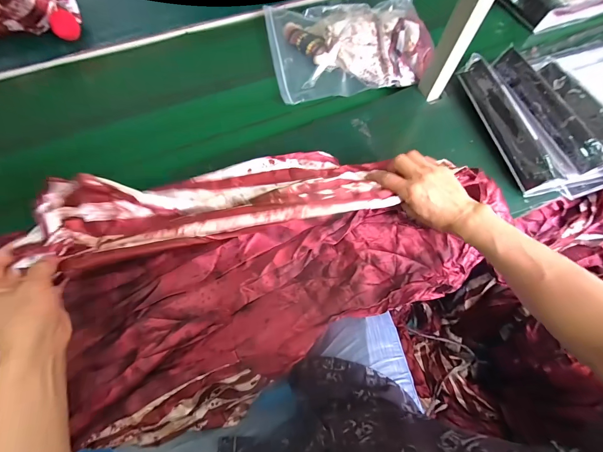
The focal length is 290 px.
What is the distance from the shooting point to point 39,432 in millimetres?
274

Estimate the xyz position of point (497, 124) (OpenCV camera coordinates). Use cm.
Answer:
(38.0, -19.8, 55.7)

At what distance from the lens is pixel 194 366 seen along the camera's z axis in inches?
14.92

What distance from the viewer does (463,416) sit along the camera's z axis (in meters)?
0.940

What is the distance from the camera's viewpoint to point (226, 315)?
40.5 cm

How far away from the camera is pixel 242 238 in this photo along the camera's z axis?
448 mm

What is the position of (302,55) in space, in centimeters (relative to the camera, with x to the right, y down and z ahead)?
(0.1, -38.6, 65.3)

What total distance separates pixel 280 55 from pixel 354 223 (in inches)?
17.70

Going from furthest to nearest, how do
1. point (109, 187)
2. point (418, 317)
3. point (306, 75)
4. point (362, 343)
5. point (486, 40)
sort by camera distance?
point (418, 317)
point (486, 40)
point (306, 75)
point (362, 343)
point (109, 187)

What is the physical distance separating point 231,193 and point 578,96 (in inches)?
28.10

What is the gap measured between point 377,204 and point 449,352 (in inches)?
36.61

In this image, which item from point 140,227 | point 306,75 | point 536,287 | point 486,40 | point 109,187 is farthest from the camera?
point 486,40

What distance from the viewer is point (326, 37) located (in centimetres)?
63.6

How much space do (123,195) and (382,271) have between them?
0.381 meters

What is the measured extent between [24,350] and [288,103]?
1.842ft

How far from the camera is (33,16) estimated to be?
0.623m

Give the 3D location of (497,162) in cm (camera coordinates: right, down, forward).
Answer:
(38.9, -12.7, 56.9)

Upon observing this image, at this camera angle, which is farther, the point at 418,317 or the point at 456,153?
the point at 418,317

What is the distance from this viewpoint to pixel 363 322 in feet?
1.867

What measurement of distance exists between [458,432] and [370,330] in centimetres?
29.4

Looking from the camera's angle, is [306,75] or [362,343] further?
[306,75]

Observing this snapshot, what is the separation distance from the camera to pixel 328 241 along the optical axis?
452 millimetres
